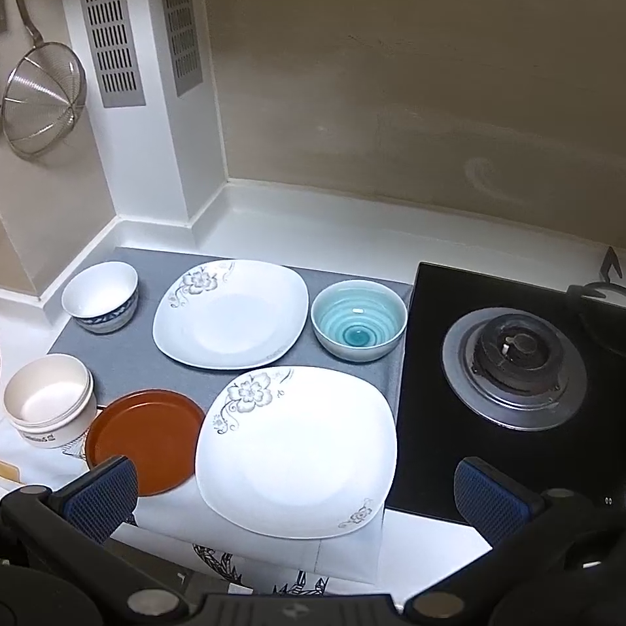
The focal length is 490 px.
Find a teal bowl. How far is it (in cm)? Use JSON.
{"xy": [358, 320], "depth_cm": 64.4}
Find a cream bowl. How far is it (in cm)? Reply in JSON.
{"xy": [51, 401], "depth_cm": 55.0}
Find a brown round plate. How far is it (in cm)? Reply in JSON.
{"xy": [148, 440], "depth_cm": 51.9}
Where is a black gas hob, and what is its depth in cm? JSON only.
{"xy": [543, 378], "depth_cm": 54.3}
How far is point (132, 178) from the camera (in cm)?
72.0
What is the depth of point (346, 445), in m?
0.524
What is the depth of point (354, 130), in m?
0.704
